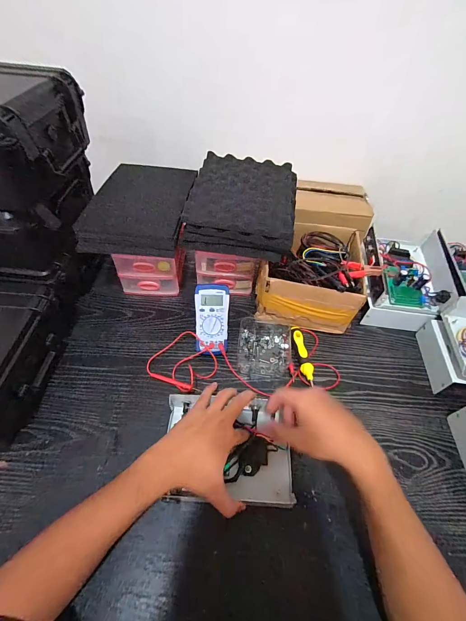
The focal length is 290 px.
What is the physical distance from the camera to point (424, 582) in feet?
1.025

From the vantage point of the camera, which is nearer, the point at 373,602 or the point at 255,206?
the point at 373,602

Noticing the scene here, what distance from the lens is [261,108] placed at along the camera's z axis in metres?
1.197

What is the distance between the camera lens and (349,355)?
616 millimetres

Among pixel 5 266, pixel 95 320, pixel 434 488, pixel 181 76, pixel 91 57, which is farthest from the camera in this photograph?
pixel 181 76

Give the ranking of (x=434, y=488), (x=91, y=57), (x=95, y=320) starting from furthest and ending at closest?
(x=91, y=57)
(x=95, y=320)
(x=434, y=488)

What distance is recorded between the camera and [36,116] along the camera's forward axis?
43.0 cm

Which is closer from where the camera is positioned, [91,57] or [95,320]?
[95,320]

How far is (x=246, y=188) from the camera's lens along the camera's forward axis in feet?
1.923

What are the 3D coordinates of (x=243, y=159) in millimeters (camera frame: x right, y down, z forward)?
(24, -347, 660)

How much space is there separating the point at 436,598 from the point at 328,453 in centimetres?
17.1

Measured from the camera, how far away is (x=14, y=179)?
0.439 m

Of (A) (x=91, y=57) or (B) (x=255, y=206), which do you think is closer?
(B) (x=255, y=206)

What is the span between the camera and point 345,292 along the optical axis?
0.541 m

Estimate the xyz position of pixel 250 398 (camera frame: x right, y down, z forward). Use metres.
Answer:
(0.028, 0.140, 0.457)

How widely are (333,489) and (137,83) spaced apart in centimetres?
113.1

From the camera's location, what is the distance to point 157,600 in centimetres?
37.3

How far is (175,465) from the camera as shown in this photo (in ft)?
1.212

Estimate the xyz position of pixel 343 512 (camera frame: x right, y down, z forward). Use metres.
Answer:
(0.170, 0.310, 0.441)

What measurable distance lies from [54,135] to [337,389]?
667 mm

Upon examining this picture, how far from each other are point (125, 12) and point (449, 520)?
1.306 metres

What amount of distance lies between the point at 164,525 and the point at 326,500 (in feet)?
0.815

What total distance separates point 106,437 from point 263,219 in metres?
0.474
